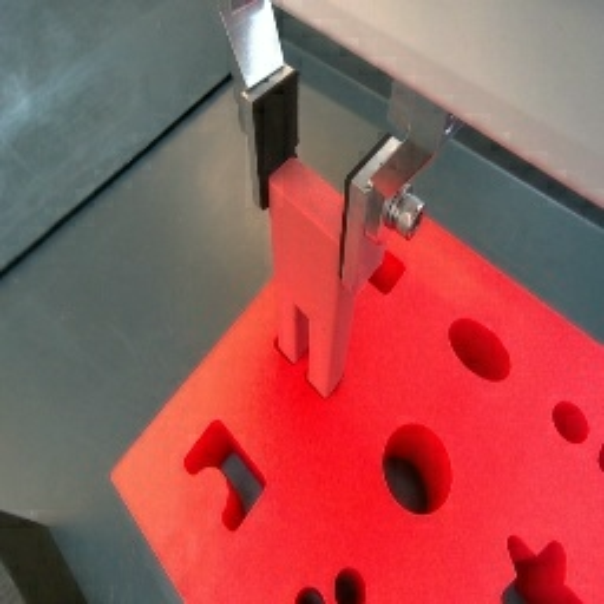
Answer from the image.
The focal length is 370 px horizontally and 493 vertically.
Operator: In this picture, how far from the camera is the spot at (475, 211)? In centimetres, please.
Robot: 32.6 cm
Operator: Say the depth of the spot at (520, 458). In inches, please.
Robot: 7.5 in
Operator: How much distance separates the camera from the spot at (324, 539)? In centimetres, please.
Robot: 18.0 cm
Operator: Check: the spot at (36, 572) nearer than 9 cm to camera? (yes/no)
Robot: no
